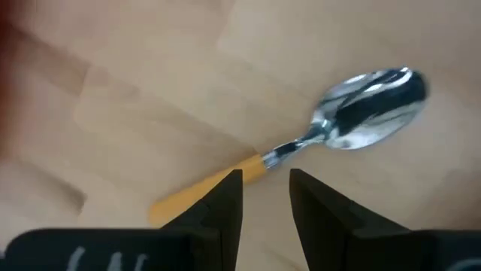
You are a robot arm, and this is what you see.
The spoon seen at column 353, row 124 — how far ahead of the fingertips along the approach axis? That'd be 3.8 centimeters.
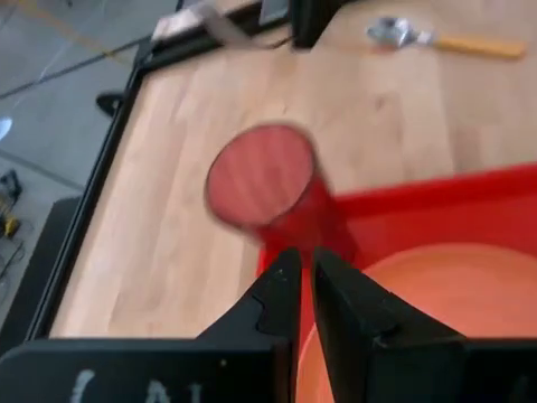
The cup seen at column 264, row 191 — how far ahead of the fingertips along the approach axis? That'd be 19.2 centimeters.
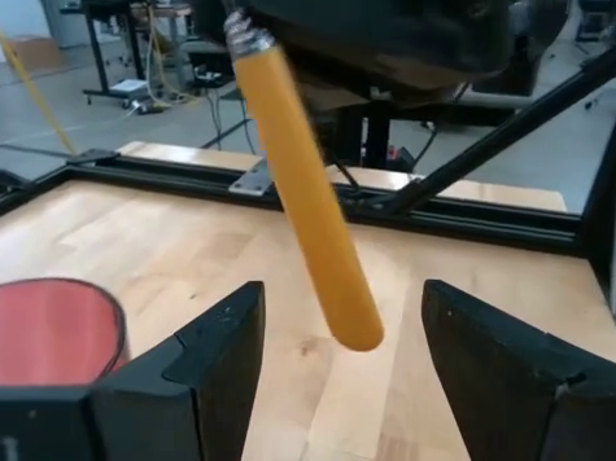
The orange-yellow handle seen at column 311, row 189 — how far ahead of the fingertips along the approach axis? That'd be 0.9 centimeters.
